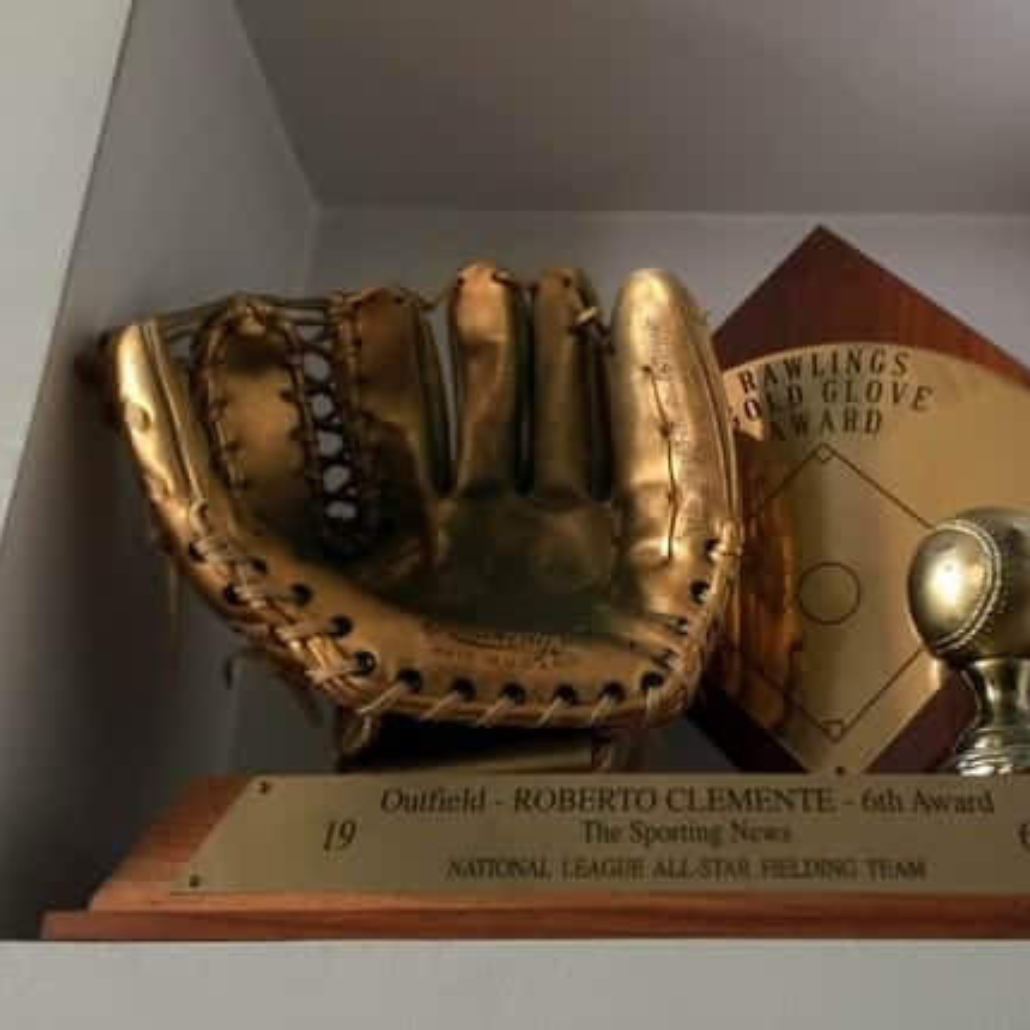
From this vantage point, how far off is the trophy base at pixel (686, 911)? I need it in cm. 92 cm
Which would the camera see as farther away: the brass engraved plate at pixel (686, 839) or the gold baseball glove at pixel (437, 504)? The gold baseball glove
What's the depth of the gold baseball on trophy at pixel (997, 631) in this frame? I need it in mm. 1034 mm
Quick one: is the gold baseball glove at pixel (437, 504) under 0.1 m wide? Nope
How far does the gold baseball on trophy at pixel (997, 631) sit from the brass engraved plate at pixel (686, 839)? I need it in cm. 18 cm
